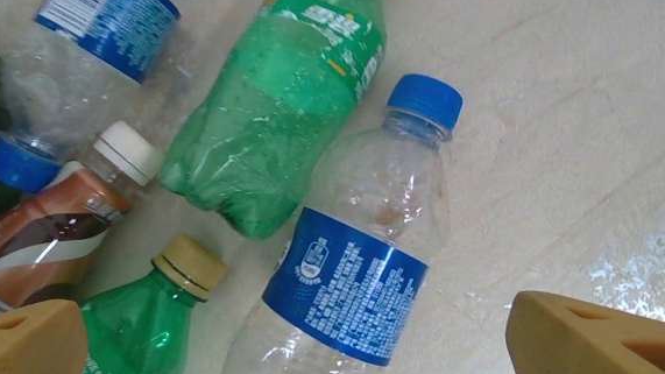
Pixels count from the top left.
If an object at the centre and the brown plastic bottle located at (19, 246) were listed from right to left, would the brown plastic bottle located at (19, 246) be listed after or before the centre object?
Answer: After
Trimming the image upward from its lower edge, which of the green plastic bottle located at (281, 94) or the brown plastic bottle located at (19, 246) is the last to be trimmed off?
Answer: The green plastic bottle
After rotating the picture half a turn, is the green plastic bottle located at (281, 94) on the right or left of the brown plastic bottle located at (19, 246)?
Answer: Left
